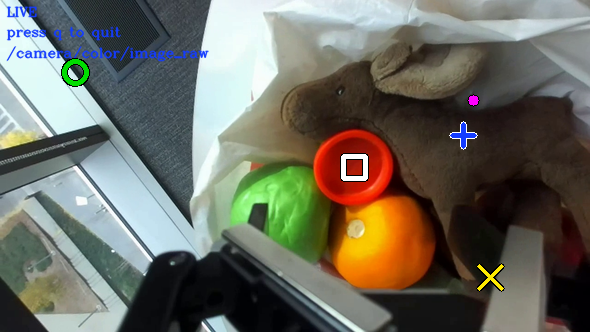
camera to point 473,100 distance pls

217 millimetres

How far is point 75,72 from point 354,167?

1204 millimetres

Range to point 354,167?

222 millimetres

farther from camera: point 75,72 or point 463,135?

Point 75,72

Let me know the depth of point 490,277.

130 millimetres

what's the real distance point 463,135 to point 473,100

33 millimetres

